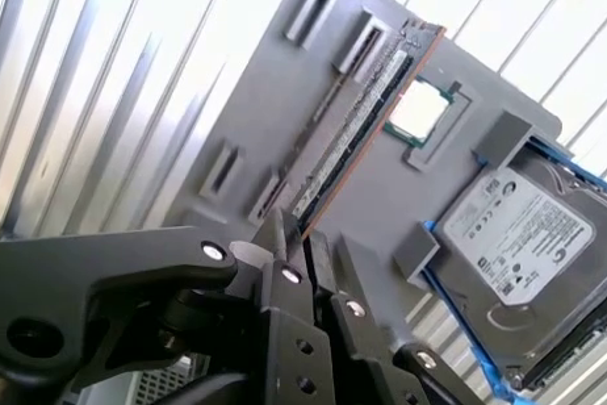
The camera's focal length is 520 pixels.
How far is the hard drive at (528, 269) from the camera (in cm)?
27.2
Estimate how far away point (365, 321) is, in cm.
12.0
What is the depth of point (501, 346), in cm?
27.6
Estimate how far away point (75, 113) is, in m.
0.33
